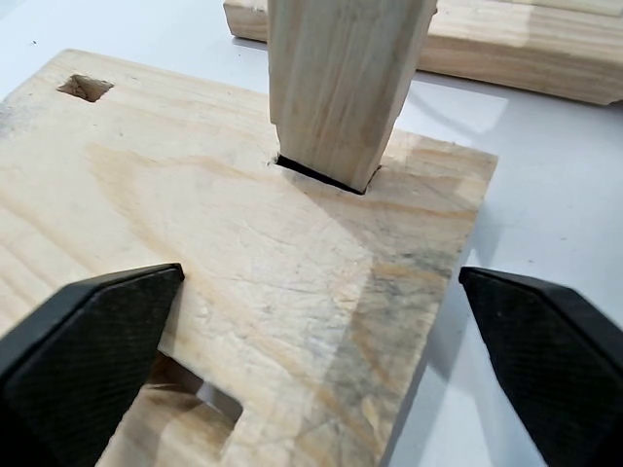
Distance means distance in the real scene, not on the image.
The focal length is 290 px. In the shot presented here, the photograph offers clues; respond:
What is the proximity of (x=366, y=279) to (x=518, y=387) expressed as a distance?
0.05 m

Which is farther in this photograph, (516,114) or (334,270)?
(516,114)

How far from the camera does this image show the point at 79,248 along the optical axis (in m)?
0.10

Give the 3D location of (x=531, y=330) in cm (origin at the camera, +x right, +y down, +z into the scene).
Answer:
(4.8, 1.7, 6.7)

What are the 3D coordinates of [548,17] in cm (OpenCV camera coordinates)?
(12.2, -12.5, 15.3)

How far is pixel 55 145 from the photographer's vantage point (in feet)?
0.42

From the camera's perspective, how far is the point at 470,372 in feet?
0.34

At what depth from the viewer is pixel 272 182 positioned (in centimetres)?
11.5

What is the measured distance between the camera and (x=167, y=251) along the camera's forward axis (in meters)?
0.10

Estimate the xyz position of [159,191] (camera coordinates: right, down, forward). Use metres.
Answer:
(-0.058, -0.023, 0.109)

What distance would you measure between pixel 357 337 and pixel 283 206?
0.05 metres

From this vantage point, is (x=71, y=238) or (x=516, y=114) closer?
(x=71, y=238)

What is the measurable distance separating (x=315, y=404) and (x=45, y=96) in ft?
0.67

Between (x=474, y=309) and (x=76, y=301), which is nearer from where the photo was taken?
(x=76, y=301)

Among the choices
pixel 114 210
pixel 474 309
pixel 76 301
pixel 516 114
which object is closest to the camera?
pixel 76 301

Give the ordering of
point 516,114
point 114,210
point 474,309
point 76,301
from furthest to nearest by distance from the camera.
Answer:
point 516,114 > point 114,210 > point 474,309 > point 76,301

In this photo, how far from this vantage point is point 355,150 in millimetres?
98

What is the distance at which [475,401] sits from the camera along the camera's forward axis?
0.324ft

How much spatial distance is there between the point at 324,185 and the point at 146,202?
0.07m

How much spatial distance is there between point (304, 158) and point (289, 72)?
0.03 metres

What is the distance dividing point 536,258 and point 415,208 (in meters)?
0.07

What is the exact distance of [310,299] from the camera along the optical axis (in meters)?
0.08

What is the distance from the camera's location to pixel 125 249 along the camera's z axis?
0.10 meters
